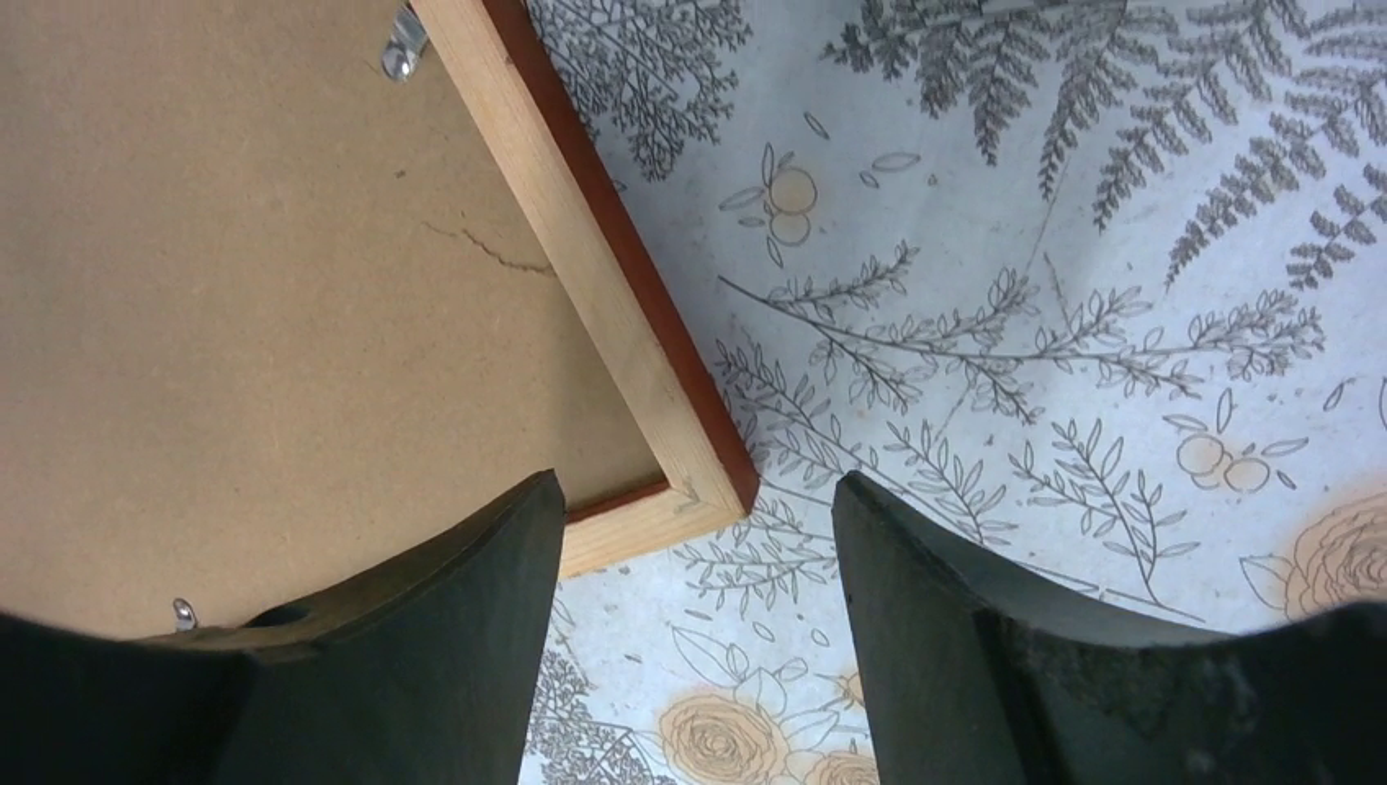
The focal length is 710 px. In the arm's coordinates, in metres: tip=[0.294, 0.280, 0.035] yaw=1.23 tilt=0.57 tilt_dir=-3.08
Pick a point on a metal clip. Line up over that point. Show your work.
Metal clip: at (406, 44)
Going straight down, the gripper lands at: (709, 463)
Gap right in the picture ≈ -0.068 m
Gap up in the picture ≈ 0.089 m
Picture right, in the arm's axes = (cos(yaw), sin(yaw)) = (cos(1.23), sin(1.23)) = (0.334, 0.942)
Picture up, in the arm's axes = (-sin(yaw), cos(yaw)) = (-0.942, 0.334)
Move = gap right * picture right + gap up * picture up = -0.068 * (0.334, 0.942) + 0.089 * (-0.942, 0.334) = (-0.107, -0.034) m
Target = tip + move = (0.294, 0.280) + (-0.107, -0.034) = (0.187, 0.246) m
Length of the move = sqrt((-0.107)^2 + (-0.034)^2) = 0.112 m
Lined up to begin with (within 0.02 m)? 0.112 >= 0.02, so no
